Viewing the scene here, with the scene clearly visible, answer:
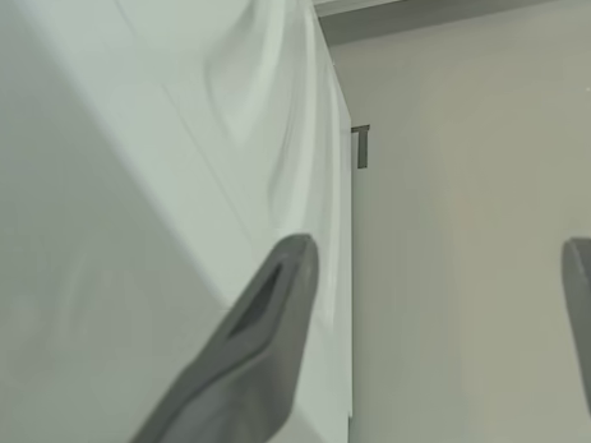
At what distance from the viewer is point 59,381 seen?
36.2 cm

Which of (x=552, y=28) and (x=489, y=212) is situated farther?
(x=552, y=28)

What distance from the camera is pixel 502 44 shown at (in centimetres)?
81.2

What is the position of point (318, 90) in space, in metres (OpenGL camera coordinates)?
(0.021, 0.124, -0.595)

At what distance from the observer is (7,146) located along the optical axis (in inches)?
9.73

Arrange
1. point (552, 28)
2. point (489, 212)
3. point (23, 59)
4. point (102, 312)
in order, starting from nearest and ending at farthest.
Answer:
point (23, 59) < point (102, 312) < point (489, 212) < point (552, 28)

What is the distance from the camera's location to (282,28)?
0.50m

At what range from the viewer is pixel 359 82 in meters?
0.84

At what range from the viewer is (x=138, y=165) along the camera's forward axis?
10.09 inches

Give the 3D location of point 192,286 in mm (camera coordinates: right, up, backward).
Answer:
(-46, -29, -304)

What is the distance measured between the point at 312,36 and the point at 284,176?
22.5 centimetres

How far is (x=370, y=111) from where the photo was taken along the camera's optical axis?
78.9 centimetres

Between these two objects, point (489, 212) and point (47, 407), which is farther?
point (489, 212)

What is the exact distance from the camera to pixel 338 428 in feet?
1.48

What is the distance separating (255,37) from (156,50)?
0.511 feet

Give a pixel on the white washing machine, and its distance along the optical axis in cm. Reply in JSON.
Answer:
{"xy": [45, 59], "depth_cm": 22.1}

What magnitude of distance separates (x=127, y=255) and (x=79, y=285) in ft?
0.10

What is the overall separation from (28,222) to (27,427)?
0.18 m
